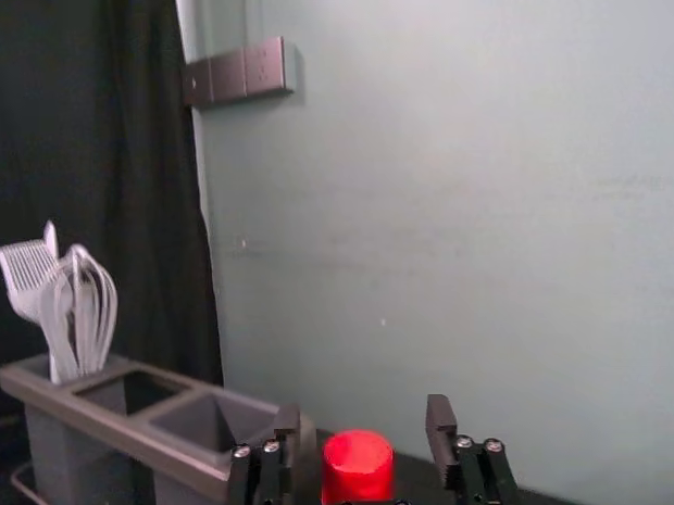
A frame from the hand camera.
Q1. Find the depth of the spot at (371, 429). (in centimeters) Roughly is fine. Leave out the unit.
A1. 82

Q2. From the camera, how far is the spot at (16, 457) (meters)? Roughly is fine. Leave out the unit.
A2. 0.46

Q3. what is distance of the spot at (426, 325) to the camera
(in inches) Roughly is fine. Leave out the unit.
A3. 29

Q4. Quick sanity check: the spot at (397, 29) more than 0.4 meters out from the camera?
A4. yes

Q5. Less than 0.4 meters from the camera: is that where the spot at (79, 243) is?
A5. no

